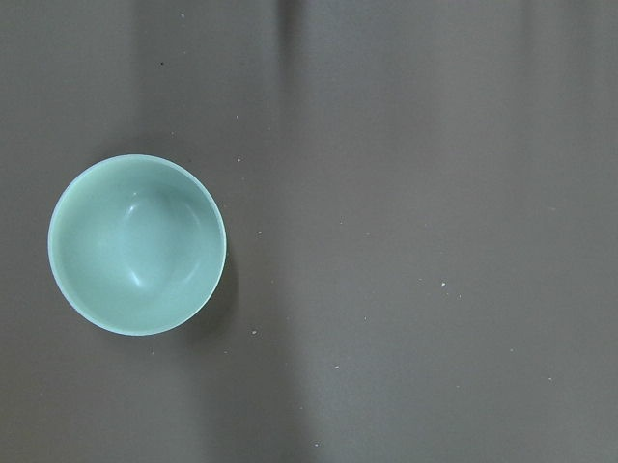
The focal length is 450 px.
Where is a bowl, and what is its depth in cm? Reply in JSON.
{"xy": [136, 238], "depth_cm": 38.1}
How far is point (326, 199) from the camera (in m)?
0.379
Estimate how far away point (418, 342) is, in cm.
38.2
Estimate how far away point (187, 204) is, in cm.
37.1
